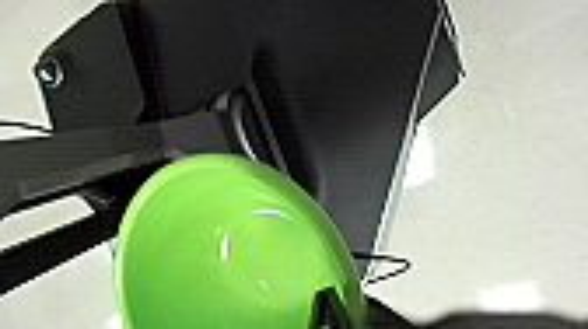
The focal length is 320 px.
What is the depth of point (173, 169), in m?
0.150
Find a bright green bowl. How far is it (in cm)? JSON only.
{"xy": [232, 250], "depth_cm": 18.0}
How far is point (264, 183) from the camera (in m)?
0.144
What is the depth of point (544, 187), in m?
0.613
